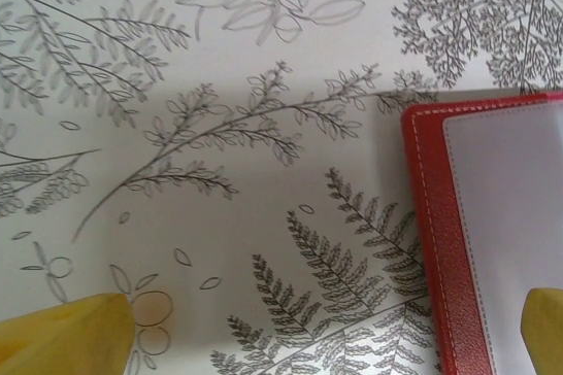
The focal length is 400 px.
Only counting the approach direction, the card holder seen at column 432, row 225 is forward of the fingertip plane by 1.6 inches.
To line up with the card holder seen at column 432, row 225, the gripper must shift right.
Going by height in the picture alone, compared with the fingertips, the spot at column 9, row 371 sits lower.
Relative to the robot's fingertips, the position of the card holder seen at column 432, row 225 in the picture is higher.
